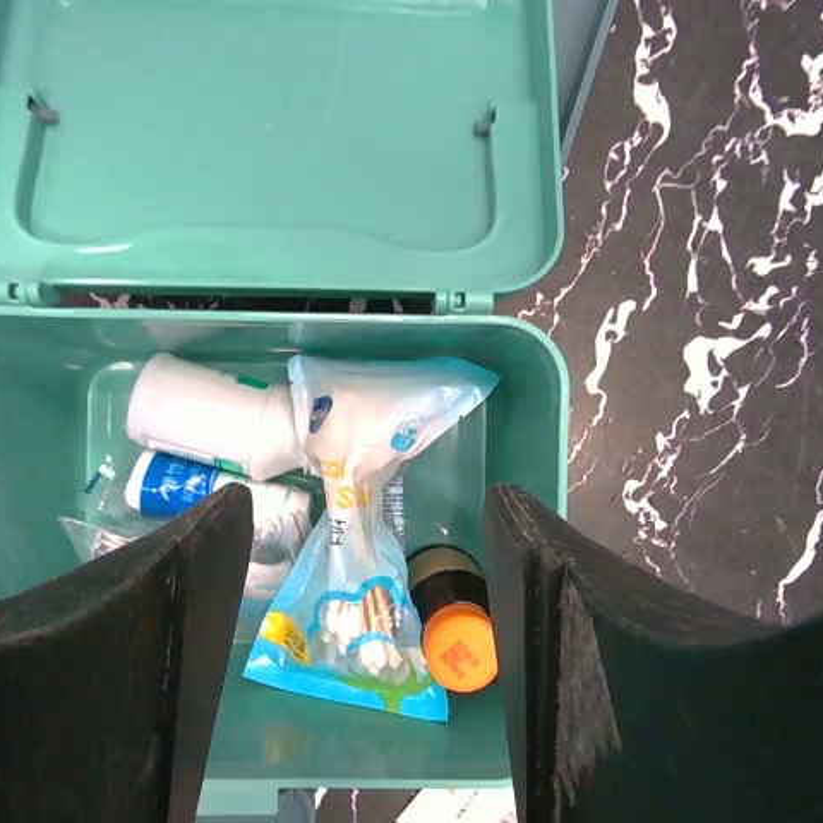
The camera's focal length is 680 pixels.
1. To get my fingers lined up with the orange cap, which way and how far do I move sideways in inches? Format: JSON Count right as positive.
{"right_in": 1.1}
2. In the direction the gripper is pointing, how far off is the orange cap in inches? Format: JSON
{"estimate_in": 0.5}
